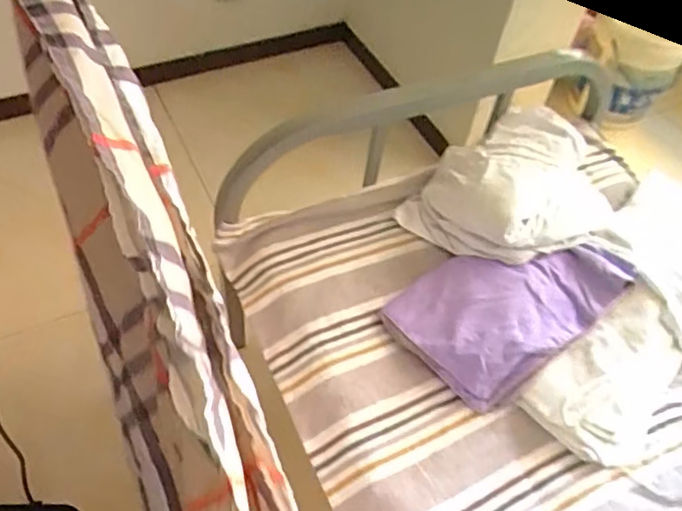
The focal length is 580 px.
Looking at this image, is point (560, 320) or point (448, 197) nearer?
point (560, 320)

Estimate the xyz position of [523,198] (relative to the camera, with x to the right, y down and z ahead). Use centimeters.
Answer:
(31.5, -9.9, 102.1)

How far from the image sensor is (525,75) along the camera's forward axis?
1095 mm

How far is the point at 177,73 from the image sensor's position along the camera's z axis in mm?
1988

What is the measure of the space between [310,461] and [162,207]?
645mm

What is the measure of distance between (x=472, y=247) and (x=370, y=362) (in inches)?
11.31

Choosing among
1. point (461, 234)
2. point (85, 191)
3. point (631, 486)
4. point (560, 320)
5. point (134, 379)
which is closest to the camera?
point (134, 379)

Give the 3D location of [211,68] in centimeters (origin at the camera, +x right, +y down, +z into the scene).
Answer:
(-46.7, -67.7, 210.1)

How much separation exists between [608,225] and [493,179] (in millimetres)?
249

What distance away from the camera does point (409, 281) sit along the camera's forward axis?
3.484ft

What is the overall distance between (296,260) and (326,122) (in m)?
0.262

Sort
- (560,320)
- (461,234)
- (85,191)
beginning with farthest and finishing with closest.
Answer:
(461,234) → (560,320) → (85,191)

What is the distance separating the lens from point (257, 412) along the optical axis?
1.127 ft

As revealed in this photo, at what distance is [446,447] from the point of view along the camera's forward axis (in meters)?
0.893

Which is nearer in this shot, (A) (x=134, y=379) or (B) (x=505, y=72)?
(A) (x=134, y=379)

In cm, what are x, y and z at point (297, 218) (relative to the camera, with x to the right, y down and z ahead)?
(-8.3, -7.1, 112.7)

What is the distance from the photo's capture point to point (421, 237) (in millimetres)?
1108

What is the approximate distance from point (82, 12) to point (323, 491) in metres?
0.731

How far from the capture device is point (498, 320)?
951mm

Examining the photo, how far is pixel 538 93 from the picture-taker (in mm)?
1605

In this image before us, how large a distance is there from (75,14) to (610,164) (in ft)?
3.947

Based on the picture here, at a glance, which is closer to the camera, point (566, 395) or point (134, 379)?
point (134, 379)

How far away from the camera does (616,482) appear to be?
875mm
